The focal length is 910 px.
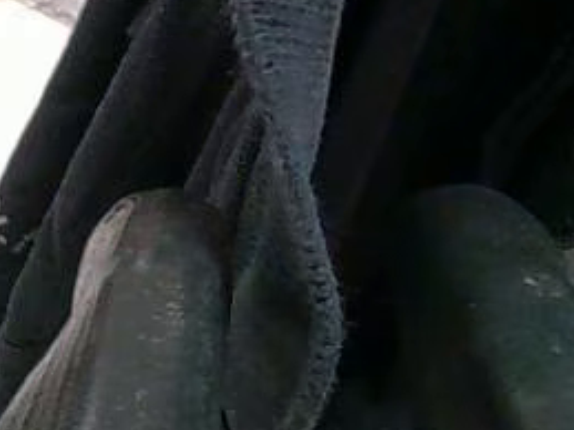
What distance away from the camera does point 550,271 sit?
0.250 feet

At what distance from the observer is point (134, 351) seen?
6.4 cm

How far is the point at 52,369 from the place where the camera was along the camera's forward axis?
66 mm

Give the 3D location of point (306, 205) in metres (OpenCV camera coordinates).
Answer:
(0.002, -0.001, 0.077)

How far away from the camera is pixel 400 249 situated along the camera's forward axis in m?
0.089

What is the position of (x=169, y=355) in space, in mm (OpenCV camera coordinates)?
(-8, 10, 65)

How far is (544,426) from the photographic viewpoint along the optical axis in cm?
6.2

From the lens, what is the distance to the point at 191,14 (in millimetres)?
102

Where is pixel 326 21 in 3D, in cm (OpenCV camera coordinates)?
(0.4, -1.8, 8.1)

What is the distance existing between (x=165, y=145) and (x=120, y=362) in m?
0.052

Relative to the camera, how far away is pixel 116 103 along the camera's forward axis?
0.114 m

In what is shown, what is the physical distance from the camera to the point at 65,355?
2.61 inches

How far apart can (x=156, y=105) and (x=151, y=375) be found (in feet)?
0.175

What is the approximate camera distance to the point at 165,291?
0.071m
